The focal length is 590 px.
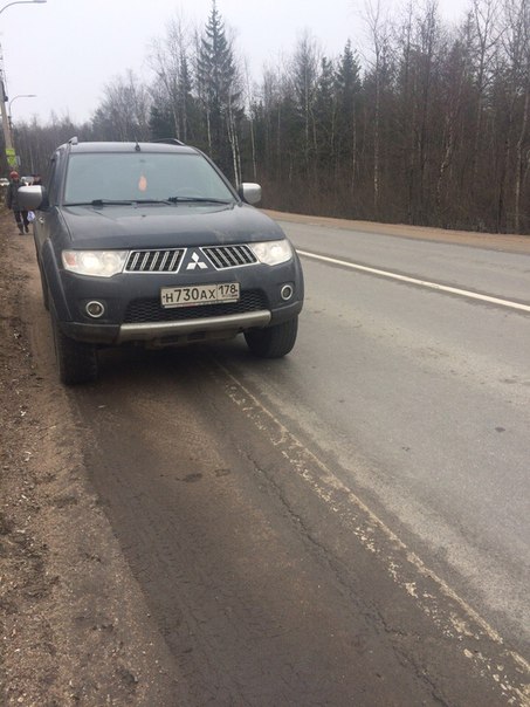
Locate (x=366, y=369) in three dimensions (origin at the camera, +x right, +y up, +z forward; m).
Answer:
(0.90, -0.14, 5.20)

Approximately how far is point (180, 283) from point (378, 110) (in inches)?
1420

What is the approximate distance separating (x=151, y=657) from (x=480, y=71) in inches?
1186

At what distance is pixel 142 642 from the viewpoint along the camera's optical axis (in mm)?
2232

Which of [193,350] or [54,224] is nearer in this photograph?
[54,224]

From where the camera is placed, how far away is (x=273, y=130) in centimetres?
6012

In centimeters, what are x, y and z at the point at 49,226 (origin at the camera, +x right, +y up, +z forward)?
(-185, 109, 509)

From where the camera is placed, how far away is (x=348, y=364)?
5332 millimetres

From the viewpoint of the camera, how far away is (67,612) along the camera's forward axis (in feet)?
7.79

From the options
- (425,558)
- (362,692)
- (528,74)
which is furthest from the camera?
(528,74)

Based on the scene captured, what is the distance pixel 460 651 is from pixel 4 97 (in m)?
35.7

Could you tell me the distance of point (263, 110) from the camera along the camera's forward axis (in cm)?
6225

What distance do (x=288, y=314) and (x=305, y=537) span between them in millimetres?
2304

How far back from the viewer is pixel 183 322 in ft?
14.1

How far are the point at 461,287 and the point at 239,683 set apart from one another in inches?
291

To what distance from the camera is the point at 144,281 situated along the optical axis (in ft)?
13.7

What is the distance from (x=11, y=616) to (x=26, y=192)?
406 cm

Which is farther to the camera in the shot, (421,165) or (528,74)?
(421,165)

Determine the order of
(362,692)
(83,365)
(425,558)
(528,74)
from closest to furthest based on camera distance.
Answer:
(362,692), (425,558), (83,365), (528,74)

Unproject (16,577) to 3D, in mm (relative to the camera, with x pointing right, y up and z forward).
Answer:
(-1078, -974, 2570)

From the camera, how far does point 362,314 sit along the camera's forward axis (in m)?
7.13

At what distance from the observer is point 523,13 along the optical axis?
76.8 feet

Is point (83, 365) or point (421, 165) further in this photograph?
point (421, 165)
